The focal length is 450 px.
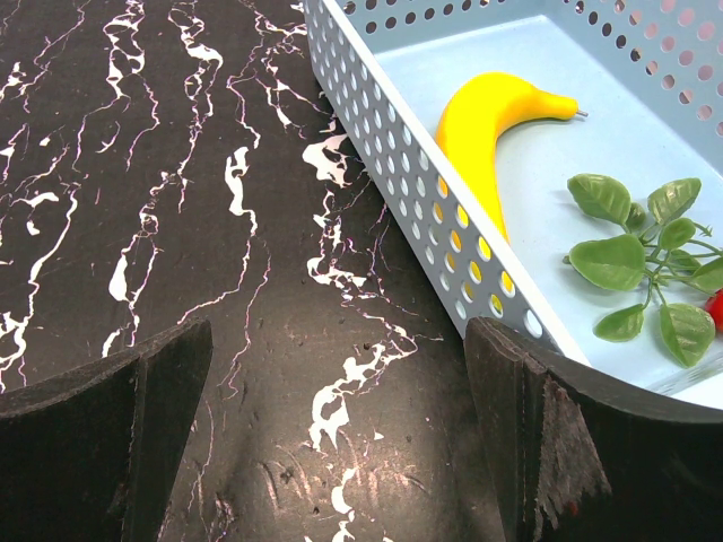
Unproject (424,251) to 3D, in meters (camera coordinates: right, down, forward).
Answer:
(0.029, -0.011, 0.207)

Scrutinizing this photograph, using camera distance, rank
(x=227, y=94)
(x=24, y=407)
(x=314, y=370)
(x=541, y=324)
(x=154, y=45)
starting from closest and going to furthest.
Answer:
(x=24, y=407) → (x=541, y=324) → (x=314, y=370) → (x=227, y=94) → (x=154, y=45)

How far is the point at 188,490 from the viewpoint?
17.3 cm

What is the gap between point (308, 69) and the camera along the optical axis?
308mm

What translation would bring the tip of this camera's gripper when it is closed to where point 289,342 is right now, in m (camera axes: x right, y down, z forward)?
(-0.025, 0.014, 0.056)

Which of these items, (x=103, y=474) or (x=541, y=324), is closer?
(x=103, y=474)

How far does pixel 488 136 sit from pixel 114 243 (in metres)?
0.206

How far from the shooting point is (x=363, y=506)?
0.561 ft

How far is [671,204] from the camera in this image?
0.717 feet

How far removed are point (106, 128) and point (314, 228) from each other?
0.509ft

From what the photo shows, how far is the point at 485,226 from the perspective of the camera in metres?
0.144

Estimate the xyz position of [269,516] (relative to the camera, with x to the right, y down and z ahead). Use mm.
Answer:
(-36, 92, 168)

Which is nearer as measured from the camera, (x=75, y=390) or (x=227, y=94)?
(x=75, y=390)

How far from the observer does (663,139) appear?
0.894 feet

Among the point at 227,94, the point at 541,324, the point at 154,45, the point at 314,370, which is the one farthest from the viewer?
the point at 154,45

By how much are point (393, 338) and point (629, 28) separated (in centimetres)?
25.6

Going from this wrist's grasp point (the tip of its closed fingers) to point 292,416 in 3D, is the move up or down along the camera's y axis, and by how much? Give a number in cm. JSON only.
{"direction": "down", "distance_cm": 4.3}

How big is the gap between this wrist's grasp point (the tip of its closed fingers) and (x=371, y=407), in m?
0.058

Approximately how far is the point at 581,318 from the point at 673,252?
0.058 metres

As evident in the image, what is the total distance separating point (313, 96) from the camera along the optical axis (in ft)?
0.963

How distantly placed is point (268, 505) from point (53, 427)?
11.9 centimetres

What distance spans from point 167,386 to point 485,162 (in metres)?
0.184

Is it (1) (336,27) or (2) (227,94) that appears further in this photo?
(2) (227,94)

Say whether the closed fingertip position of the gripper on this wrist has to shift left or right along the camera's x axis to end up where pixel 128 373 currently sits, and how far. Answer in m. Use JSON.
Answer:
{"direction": "left", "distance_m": 0.042}

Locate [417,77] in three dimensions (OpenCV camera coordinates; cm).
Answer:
(3.7, -13.4, 30.0)

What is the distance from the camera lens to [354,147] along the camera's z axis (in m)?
0.269

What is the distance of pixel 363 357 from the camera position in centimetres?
20.2
